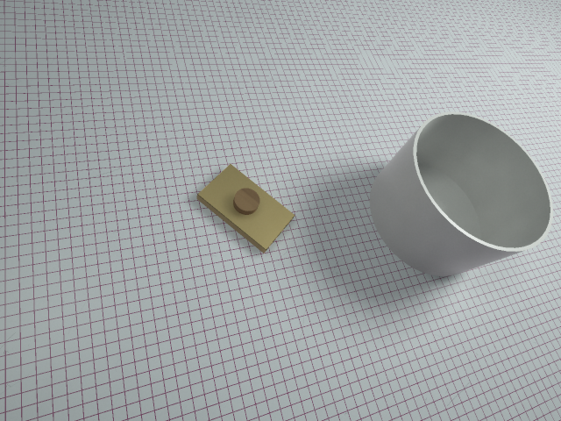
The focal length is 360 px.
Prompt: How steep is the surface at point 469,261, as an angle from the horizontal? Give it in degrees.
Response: 88

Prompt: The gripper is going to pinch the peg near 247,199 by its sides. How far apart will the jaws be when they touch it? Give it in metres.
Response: 0.022

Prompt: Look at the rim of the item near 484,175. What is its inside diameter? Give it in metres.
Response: 0.127

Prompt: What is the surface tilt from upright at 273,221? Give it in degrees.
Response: 90

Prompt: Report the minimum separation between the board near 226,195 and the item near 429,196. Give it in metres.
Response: 0.080

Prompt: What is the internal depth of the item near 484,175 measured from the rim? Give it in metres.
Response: 0.076

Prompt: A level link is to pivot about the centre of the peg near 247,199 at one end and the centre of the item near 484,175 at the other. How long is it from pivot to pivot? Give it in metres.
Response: 0.187

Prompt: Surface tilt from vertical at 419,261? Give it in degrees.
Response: 3

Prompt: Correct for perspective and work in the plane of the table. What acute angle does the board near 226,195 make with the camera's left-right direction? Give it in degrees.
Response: 36

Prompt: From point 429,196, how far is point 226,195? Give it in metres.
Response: 0.162

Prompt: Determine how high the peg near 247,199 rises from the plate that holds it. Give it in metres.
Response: 0.007

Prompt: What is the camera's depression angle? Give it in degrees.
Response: 60

